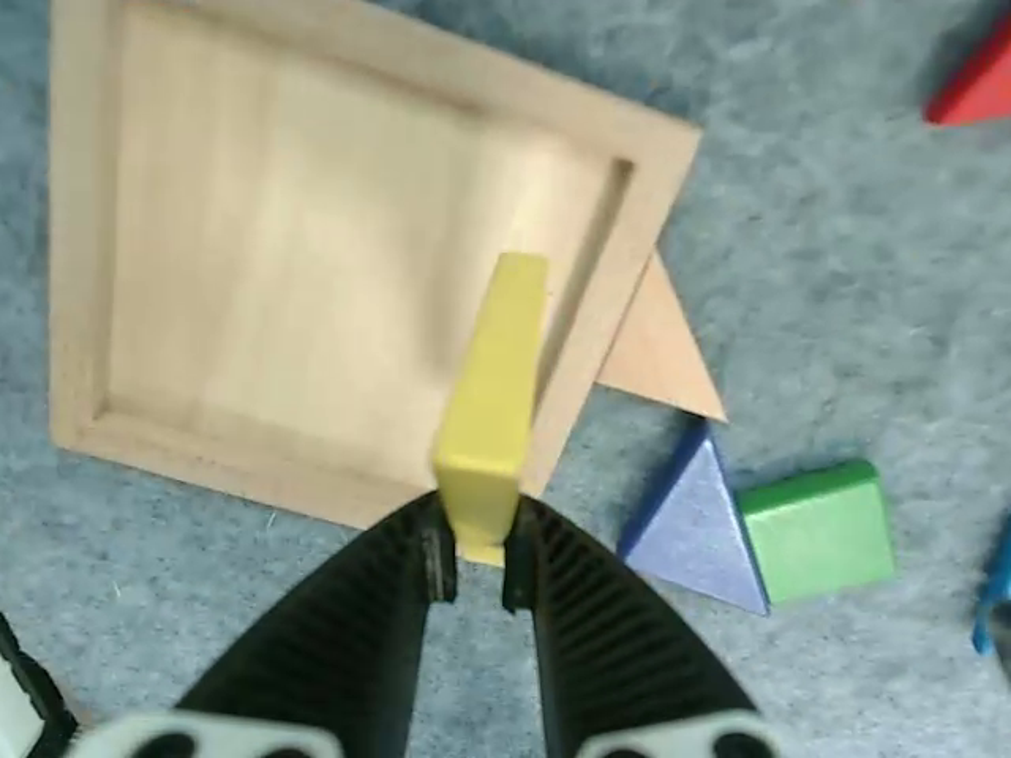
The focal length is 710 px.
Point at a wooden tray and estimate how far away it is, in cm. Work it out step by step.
Pixel: (82, 220)
Edges: (49, 263), (653, 263)
Size in the image = 653 - 49 = 604 px
Real size ≈ 13.0 cm
Distance = focal length · real size / size in the image = 710 · 13.0 / 604 = 15.3 cm
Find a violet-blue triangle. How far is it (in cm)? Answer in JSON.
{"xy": [695, 531], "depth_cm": 18.8}
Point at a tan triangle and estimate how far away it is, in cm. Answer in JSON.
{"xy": [657, 356], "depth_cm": 16.2}
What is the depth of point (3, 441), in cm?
18.9
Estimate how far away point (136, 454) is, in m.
0.180
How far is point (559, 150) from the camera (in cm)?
15.0
